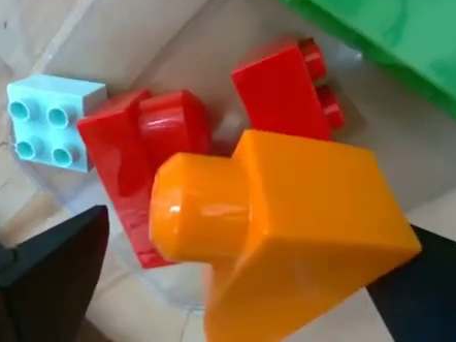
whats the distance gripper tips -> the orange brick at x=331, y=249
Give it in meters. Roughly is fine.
0.04 m
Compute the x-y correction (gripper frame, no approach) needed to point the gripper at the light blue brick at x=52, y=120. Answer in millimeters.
left by 65 mm; up by 27 mm
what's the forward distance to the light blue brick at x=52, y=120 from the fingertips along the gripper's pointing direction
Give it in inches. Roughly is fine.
1 in
